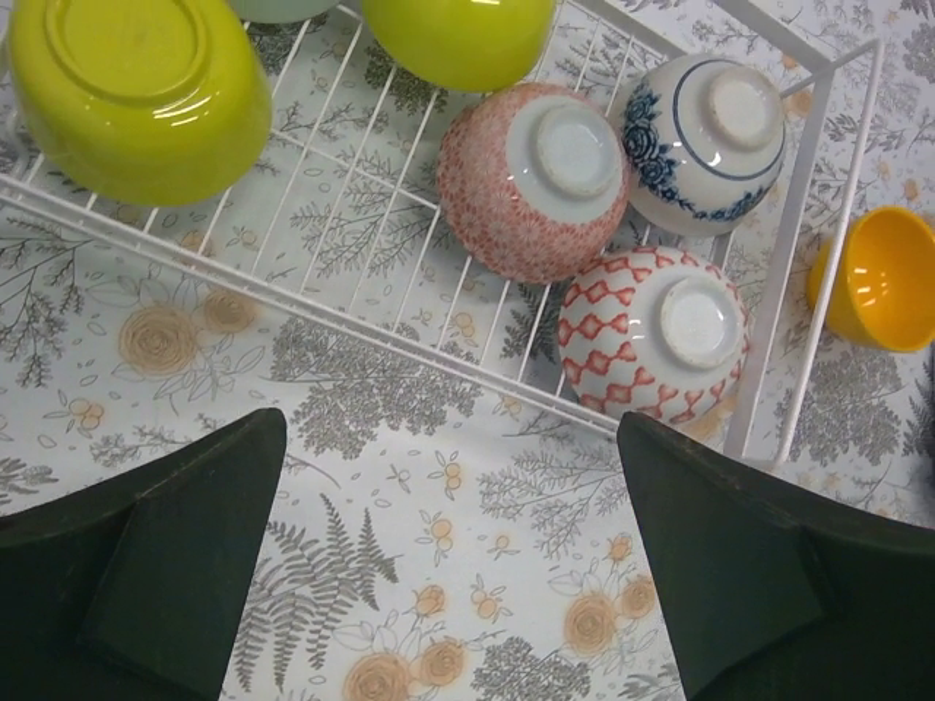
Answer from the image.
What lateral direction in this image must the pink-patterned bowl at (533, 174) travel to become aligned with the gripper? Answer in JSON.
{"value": "left"}
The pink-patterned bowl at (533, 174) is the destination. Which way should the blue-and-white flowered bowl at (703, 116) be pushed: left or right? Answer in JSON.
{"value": "left"}
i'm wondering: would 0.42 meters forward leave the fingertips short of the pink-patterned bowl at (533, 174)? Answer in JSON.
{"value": false}
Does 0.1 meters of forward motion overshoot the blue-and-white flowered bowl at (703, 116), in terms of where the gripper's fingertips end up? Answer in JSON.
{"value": false}
